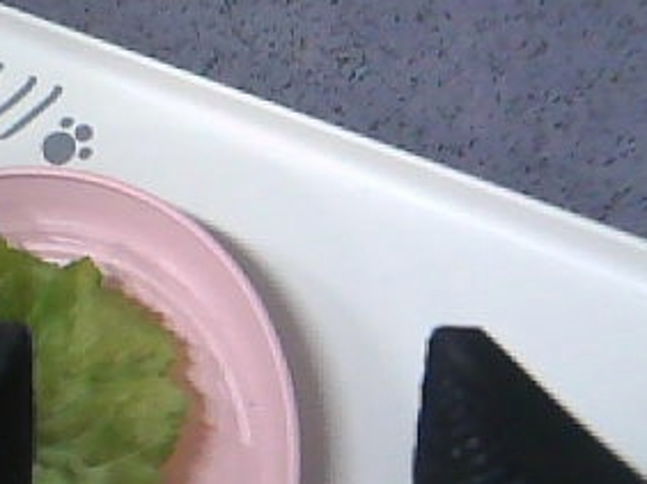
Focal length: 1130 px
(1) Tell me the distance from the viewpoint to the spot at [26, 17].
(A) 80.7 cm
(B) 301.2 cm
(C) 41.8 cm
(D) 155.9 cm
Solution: (C) 41.8 cm
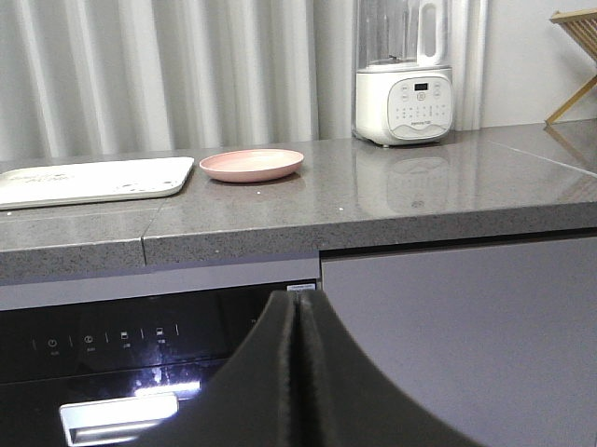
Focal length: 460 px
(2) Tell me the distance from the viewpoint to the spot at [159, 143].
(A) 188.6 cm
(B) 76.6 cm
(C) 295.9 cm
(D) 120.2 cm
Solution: (D) 120.2 cm
